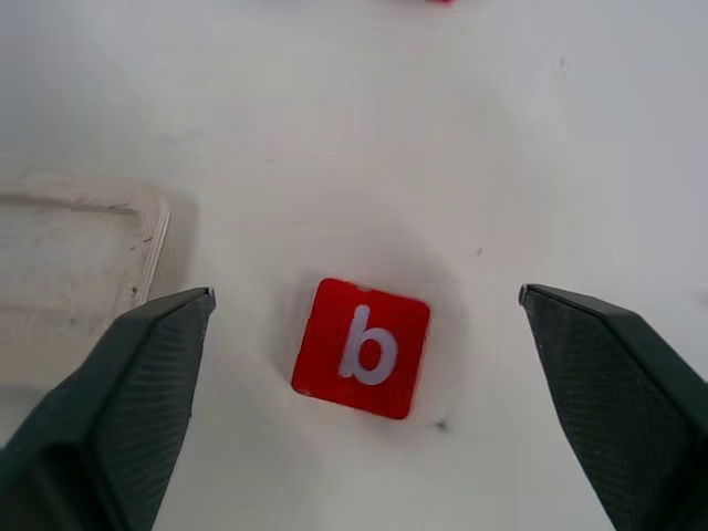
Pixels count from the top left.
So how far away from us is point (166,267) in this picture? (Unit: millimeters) 138mm.
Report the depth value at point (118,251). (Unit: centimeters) 13.8cm.
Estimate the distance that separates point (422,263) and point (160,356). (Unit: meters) 0.088m.
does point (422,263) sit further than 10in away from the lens No.
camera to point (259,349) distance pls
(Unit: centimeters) 13.0cm.
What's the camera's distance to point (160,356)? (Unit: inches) 2.9in.
